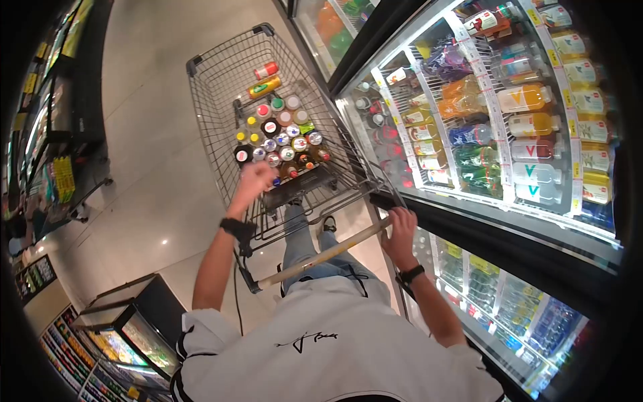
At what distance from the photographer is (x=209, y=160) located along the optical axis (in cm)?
57.0

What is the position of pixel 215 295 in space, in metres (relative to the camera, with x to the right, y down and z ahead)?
(-0.198, 0.200, 0.337)

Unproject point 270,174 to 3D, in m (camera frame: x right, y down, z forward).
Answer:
(-0.106, -0.048, 0.483)

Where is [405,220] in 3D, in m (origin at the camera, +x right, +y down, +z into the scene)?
(0.238, 0.068, 0.504)

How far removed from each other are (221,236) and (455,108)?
2.551 ft

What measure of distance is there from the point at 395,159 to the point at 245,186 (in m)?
0.87

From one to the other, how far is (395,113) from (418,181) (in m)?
0.35

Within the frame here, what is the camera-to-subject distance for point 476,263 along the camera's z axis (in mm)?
687

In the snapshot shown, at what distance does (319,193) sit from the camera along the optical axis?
4.390ft

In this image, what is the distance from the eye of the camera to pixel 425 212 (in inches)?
27.55

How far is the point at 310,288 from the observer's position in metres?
0.47

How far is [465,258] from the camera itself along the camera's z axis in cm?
74.3

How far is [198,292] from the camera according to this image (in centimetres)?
33.1

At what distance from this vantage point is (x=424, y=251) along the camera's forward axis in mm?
1166

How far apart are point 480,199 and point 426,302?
1.413 feet

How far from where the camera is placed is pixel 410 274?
45.7 centimetres

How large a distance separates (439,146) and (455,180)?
16.8cm

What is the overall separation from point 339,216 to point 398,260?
0.96 metres
